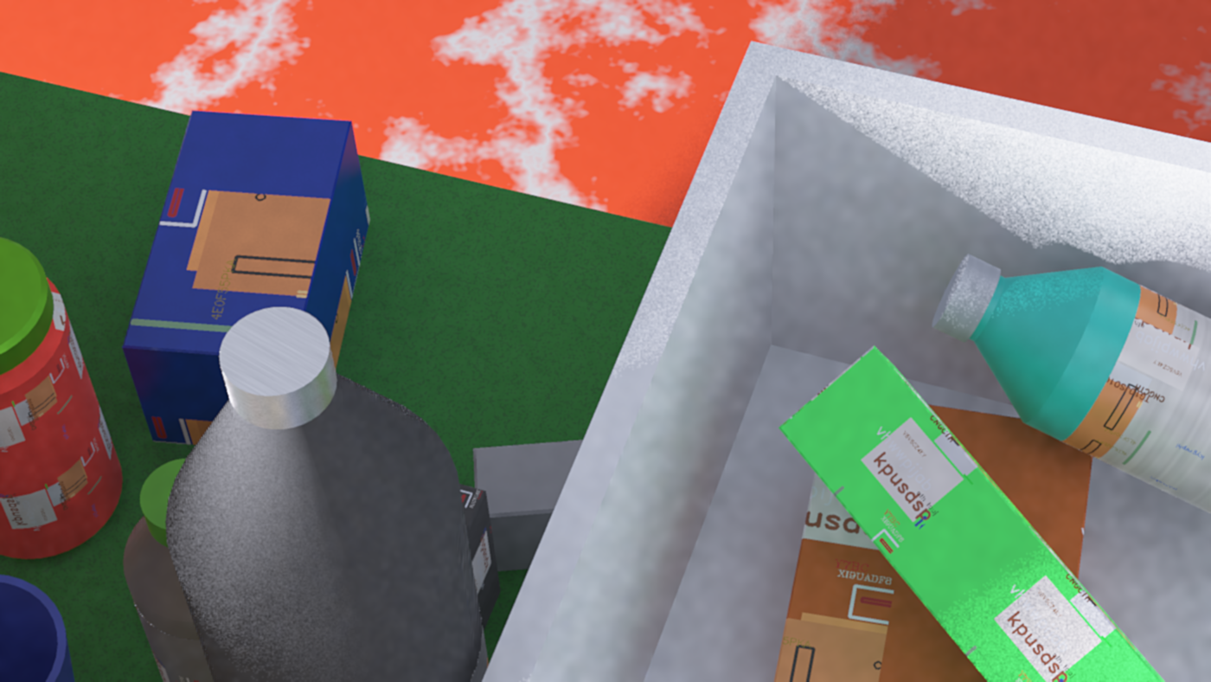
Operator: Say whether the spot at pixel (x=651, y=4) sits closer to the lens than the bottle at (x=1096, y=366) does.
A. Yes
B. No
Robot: B.
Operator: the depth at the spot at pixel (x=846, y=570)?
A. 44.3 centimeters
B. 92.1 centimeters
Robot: B.
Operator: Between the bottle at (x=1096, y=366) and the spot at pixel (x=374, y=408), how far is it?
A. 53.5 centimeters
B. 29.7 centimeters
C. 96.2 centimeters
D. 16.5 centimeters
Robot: B.
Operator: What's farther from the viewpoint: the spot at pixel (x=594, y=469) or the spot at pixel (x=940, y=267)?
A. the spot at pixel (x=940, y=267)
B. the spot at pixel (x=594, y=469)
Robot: A.
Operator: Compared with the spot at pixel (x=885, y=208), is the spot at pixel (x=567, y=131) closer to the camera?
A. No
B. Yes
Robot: A.
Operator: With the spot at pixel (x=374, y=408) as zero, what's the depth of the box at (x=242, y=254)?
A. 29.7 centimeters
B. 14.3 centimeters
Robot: A.
